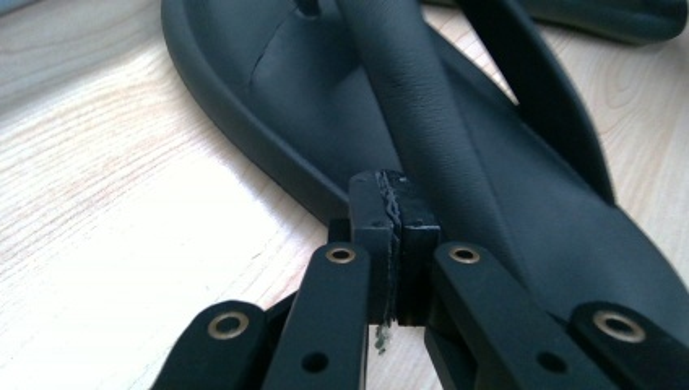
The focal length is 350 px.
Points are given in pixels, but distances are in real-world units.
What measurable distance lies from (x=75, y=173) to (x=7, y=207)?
0.022 meters

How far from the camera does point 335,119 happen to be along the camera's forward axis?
0.153 m

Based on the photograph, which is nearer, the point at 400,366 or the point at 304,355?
the point at 304,355

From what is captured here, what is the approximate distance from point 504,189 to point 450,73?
59 millimetres

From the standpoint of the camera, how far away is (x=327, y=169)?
0.127 m

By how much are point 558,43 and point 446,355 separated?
24.8 centimetres

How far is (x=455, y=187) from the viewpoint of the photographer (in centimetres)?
11.1

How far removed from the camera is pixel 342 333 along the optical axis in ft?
0.177

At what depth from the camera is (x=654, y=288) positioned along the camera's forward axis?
14.9cm

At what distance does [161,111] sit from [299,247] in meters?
0.080

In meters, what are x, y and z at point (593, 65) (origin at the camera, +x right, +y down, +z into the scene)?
(0.170, -0.089, 0.239)

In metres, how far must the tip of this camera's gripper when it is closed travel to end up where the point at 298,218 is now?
0.044

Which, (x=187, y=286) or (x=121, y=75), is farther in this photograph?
(x=121, y=75)

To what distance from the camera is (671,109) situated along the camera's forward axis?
0.805ft

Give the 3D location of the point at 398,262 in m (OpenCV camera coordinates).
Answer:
(0.013, 0.016, 0.083)

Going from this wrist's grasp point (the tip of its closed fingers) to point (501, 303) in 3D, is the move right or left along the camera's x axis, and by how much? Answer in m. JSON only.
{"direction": "right", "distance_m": 0.017}

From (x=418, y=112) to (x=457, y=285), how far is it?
2.51 inches

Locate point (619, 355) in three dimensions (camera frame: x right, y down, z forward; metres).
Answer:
(0.041, 0.024, 0.052)

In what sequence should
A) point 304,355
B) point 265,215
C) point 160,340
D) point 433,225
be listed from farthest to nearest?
point 265,215, point 160,340, point 433,225, point 304,355

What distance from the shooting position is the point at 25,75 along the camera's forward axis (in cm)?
13.4

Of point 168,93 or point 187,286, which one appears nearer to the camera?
point 187,286

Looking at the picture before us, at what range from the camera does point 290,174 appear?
0.413 feet

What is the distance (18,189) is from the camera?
4.72 inches

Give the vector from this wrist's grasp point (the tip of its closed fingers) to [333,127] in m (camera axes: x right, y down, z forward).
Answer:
(-0.014, -0.031, 0.039)

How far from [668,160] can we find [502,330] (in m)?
0.253

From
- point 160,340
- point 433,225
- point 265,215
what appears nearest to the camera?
point 433,225

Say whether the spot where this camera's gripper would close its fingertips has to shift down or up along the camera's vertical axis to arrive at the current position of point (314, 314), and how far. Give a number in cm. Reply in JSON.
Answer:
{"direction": "down", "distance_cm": 1.8}
